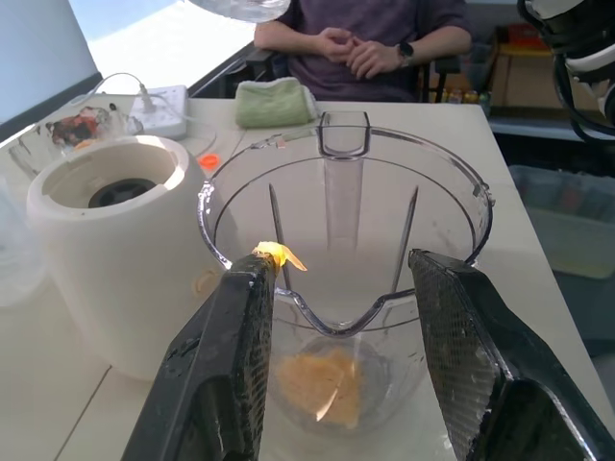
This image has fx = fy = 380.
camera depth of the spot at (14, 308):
36.7 centimeters
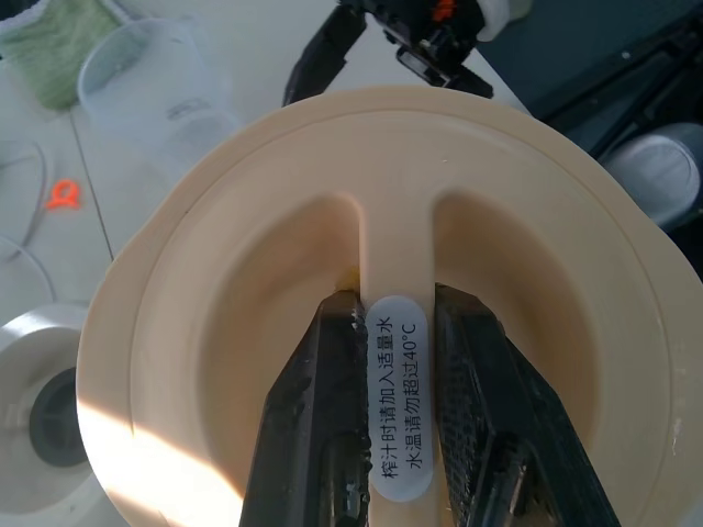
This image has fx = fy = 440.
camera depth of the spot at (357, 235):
9.9 centimeters
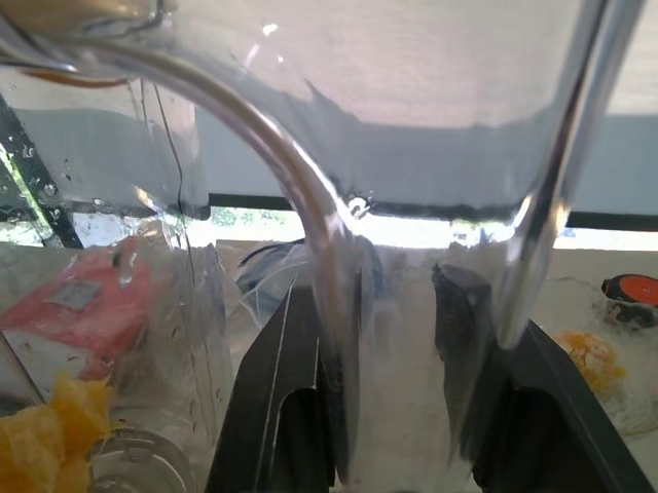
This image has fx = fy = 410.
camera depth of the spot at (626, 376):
33.5 centimeters
